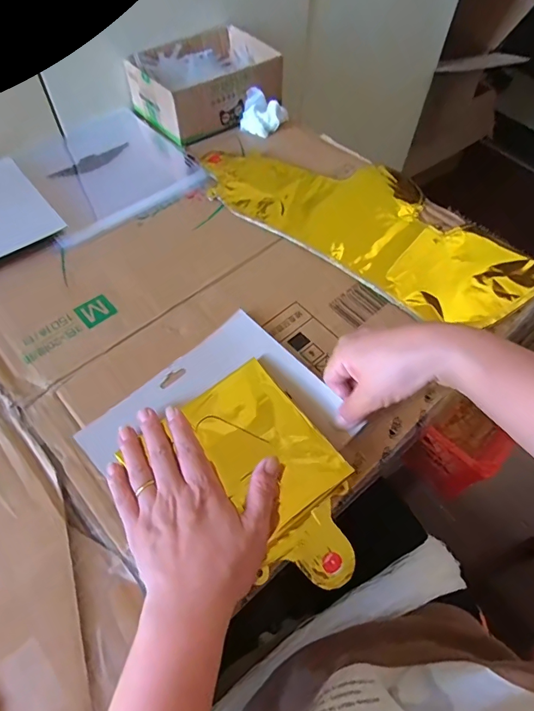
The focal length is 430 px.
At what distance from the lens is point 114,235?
1.630 feet

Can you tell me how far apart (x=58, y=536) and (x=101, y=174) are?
1.795 feet

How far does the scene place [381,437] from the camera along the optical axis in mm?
383

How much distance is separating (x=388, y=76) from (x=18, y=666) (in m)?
1.72

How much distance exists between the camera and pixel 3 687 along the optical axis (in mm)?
282

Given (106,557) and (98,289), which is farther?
(98,289)

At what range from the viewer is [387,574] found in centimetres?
49.2

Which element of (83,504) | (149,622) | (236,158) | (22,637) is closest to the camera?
(149,622)

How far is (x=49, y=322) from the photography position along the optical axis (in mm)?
435

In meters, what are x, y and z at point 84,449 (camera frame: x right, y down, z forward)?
(-0.154, 0.080, 0.367)

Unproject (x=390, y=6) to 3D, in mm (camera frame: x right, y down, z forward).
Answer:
(363, -1027, 1276)

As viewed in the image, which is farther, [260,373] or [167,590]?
[260,373]

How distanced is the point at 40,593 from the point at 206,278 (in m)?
0.31

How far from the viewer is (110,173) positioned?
677 millimetres

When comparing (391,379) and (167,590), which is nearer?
(167,590)

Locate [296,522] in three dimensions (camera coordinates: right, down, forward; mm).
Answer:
(23, 132, 343)

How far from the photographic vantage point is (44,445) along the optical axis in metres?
0.37

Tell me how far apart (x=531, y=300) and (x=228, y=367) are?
33.5cm

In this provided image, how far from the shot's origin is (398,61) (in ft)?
4.56

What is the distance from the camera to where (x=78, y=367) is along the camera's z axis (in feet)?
1.33

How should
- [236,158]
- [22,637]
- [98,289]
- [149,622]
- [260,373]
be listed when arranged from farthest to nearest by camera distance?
[236,158] > [98,289] > [260,373] > [22,637] > [149,622]

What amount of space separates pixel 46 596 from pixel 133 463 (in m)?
0.11

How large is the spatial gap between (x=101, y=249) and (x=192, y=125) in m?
0.23
